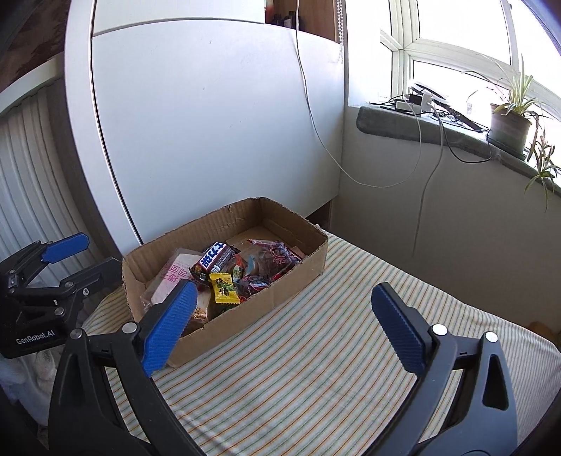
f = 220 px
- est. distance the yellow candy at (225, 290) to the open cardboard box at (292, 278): 3.1 in
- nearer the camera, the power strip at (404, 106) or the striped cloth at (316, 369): the striped cloth
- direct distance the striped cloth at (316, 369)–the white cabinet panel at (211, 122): 15.1 in
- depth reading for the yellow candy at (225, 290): 9.4 in
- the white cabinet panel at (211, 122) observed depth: 12.5 in
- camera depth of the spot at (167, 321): 3.0 in
